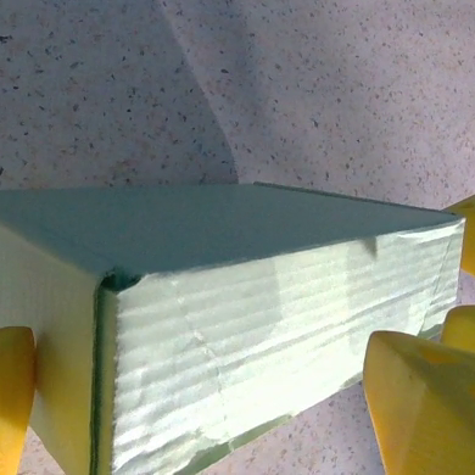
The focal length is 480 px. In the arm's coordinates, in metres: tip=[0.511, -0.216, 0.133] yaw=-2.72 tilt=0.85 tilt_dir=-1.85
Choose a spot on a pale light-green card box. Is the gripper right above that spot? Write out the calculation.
Pale light-green card box: at (268, 329)
Going straight down, the gripper lands at: (201, 356)
Error right in the image ≈ 0.015 m
Error up in the image ≈ 0.004 m
Image right, in the arm's axes = (cos(yaw), sin(yaw)) = (cos(-2.72), sin(-2.72)) = (-0.912, -0.409)
Image up, in the arm's axes = (-sin(yaw), cos(yaw)) = (0.409, -0.912)
Move = error right * image right + error up * image up = 0.015 * (-0.912, -0.409) + 0.004 * (0.409, -0.912) = (-0.012, -0.010) m
Goal = tip + move = (0.511, -0.216) + (-0.012, -0.010) = (0.499, -0.226) m
Distance to move = sqrt((-0.012)^2 + (-0.010)^2) = 0.016 m
Lined up (within 0.02 m)? 0.016 < 0.02, so yes
